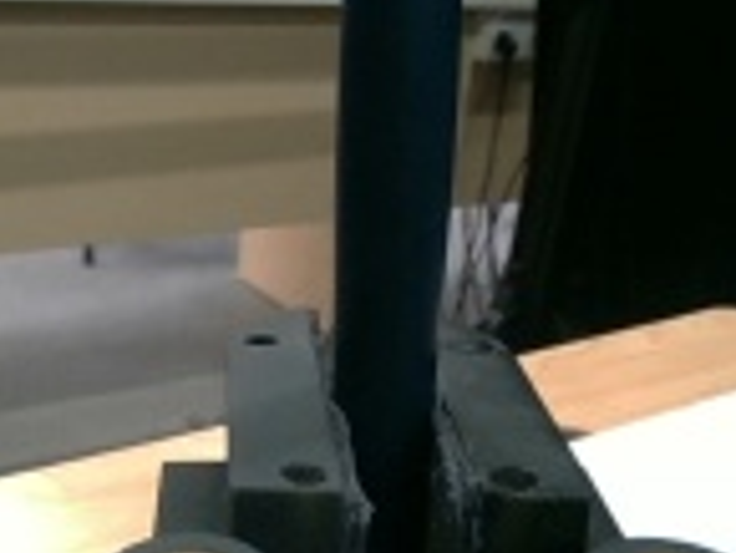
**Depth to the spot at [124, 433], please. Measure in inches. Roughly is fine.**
About 71 inches.

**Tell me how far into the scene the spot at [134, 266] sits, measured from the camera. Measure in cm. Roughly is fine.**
Maybe 251 centimeters.

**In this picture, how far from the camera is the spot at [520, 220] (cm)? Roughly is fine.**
Roughly 166 centimeters.

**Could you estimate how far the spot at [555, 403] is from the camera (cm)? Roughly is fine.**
About 53 centimeters from the camera.

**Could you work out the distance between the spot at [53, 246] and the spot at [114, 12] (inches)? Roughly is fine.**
I get 14 inches.

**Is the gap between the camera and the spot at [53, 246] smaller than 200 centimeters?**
yes

